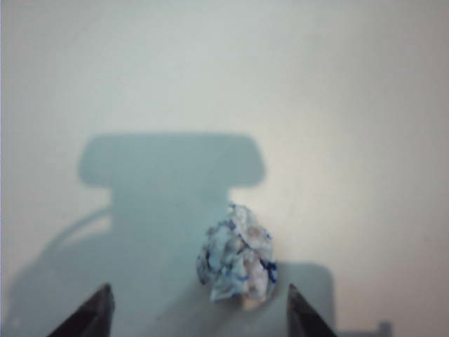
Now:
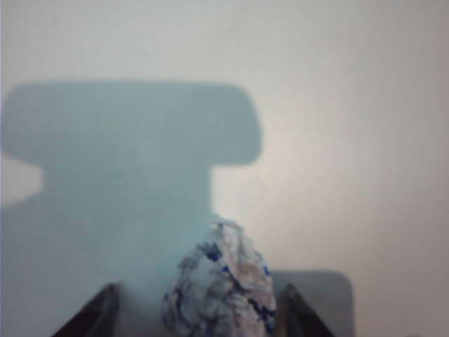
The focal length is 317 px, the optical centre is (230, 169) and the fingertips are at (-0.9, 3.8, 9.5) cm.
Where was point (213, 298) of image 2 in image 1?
[230, 252]
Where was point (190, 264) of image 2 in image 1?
[214, 232]
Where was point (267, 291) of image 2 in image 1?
[268, 249]
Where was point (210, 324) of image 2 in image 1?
[228, 267]
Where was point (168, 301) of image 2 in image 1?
[200, 258]
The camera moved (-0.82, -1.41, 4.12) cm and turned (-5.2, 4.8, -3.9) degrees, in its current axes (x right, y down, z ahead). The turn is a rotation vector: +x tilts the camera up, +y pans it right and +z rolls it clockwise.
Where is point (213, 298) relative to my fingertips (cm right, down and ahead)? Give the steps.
Same point in image 1: (230, 252)
Lens distortion: small
Without the rotation = (230, 252) rotated by (5.2, -4.8, 3.9) degrees = (199, 221)
Parallax in y = 221 − 298 = -77 px
Pixels from centre = 221 − 169 = 52 px
Depth = (focal length × move down − pixels from centre × move ahead) ÷ parallax = (317 × (-1.41) − 52 × 4.12) ÷ (-77) = (-446.97 − 214.24) ÷ (-77) = -661.21 ÷ (-77) = 8.6 cm
Right of the camera = (x − centre x) × depth ÷ focal length = (213 − 230) × 8.6 ÷ 317 = -0.5 cm
Down from the camera = (y − centre y) × depth ÷ focal length = (298 − 169) × 8.6 ÷ 317 = 3.5 cm
Offset = (right, down, depth) − fingertips = (-0.5, 3.5, 8.6) − (-0.9, 3.8, 9.5) = (0.4, -0.3, -0.9) cm
Between the fingers? yes
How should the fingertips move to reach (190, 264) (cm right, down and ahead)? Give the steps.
Same point in image 1: (214, 232)
Lens distortion: small
Without the rotation = (214, 232) rotated by (5.2, -4.8, 3.9) degrees = (184, 201)
Parallax in y = 201 − 264 = -63 px
Pixels from centre = 201 − 169 = 32 px
Depth = (focal length × move down − pixels from centre × move ahead) ÷ parallax = (317 × (-1.41) − 32 × 4.12) ÷ (-63) = (-446.97 − 131.84) ÷ (-63) = -578.81 ÷ (-63) = 9.2 cm
Right of the camera = (x − centre x) × depth ÷ focal length = (190 − 230) × 9.2 ÷ 317 = -1.2 cm
Down from the camera = (y − centre y) × depth ÷ focal length = (264 − 169) × 9.2 ÷ 317 = 2.8 cm
Offset = (right, down, depth) − fingertips = (-1.2, 2.8, 9.2) − (-0.9, 3.8, 9.5) = (-0.3, -1.0, -0.3) cm
Between the fingers? maybe
